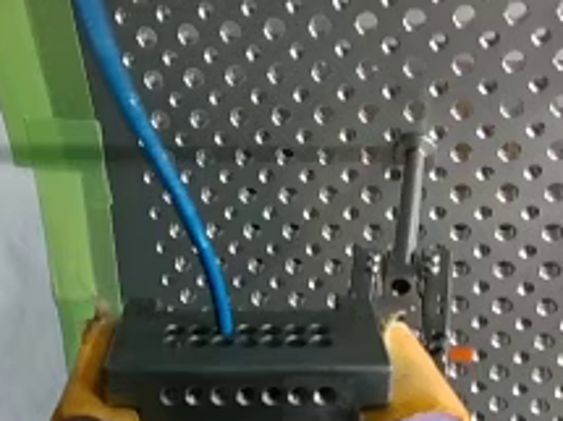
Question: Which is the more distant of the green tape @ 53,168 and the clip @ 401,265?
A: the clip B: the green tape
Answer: B

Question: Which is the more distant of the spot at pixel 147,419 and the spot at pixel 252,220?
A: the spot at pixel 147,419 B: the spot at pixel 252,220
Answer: B

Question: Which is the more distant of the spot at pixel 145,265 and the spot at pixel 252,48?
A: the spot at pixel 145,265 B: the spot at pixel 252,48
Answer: A

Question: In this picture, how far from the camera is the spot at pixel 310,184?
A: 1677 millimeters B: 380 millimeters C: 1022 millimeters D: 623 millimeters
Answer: B

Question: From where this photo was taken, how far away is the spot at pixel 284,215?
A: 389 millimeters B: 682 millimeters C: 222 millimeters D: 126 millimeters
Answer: A

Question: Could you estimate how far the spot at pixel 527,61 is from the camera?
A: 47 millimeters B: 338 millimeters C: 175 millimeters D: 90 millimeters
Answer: B

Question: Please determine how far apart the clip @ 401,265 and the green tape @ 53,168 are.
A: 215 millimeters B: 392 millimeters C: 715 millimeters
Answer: A

